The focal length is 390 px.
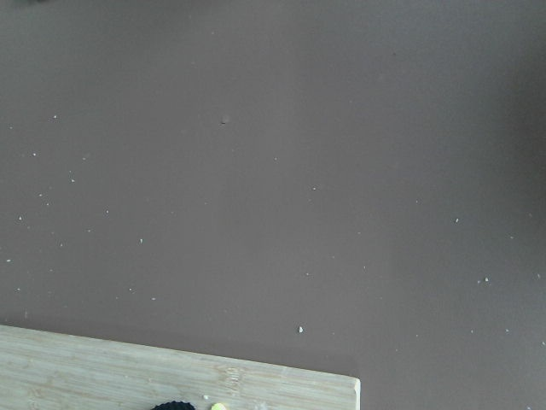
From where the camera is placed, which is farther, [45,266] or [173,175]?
[45,266]

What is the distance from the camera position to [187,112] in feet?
1.005

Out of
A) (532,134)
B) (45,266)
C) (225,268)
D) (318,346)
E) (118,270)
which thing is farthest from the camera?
(45,266)

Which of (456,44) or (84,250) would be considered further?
(84,250)

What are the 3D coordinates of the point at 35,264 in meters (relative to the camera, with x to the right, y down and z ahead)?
(-0.211, 0.054, 0.348)

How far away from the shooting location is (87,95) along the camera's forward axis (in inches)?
13.18

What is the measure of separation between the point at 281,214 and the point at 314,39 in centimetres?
12.5

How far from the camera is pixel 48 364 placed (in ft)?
1.050

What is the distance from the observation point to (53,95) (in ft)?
1.133

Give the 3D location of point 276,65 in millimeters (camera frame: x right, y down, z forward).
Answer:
(2, -100, 285)

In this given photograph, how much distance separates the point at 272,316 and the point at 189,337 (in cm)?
6.9

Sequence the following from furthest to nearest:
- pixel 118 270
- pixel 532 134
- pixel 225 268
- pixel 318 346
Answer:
pixel 118 270, pixel 225 268, pixel 318 346, pixel 532 134

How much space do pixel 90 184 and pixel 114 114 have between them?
62mm

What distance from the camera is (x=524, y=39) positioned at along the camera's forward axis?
0.783 ft

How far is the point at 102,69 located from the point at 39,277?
7.42 inches

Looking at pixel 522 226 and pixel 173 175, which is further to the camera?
pixel 173 175

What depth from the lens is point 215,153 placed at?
0.980 feet

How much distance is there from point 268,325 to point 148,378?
0.325 feet

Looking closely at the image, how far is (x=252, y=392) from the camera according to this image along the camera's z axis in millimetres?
268

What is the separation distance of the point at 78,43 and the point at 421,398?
38.1 centimetres

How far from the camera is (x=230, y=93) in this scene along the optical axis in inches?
11.65

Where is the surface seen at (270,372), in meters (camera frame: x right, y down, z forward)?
(-0.002, 0.114, 0.266)

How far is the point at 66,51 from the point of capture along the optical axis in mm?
342
